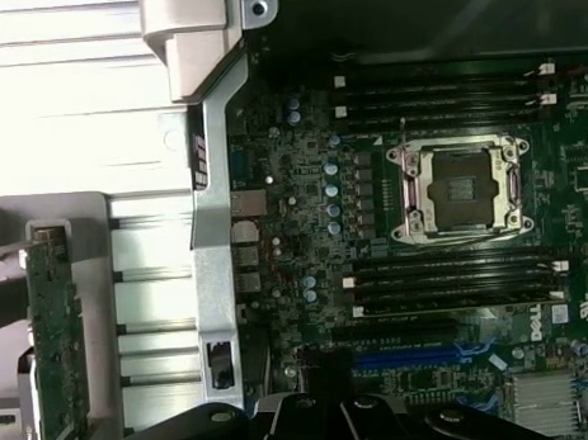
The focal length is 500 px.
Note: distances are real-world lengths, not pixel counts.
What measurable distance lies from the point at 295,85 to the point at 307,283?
0.138 meters

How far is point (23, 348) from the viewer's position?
367 mm

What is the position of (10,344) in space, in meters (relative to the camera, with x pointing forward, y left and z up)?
(0.366, 0.209, -0.092)

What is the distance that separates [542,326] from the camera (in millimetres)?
356

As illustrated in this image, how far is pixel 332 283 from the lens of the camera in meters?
0.352

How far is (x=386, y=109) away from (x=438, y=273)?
120 mm

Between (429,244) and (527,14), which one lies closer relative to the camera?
(527,14)

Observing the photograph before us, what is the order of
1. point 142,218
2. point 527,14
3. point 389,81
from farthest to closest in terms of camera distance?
point 142,218
point 389,81
point 527,14

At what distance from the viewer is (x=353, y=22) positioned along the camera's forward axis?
0.252m

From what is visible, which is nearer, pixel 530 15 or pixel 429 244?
pixel 530 15

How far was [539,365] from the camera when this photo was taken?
1.170 ft

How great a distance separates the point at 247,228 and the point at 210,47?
14.2 centimetres

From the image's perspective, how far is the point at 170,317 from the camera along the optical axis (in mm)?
371

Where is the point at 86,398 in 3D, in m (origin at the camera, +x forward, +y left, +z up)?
(0.355, 0.148, -0.128)

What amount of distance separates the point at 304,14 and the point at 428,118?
158mm

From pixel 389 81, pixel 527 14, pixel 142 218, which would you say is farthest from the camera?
pixel 142 218

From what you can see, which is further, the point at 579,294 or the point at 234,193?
the point at 579,294

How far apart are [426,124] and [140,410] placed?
29.6 centimetres

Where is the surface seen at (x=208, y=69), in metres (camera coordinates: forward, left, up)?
(0.204, 0.035, 0.062)

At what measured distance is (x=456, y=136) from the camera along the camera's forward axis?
0.350 meters

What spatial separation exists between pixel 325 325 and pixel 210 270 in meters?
0.170

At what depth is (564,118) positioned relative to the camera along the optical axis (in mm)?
351

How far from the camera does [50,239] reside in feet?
1.030
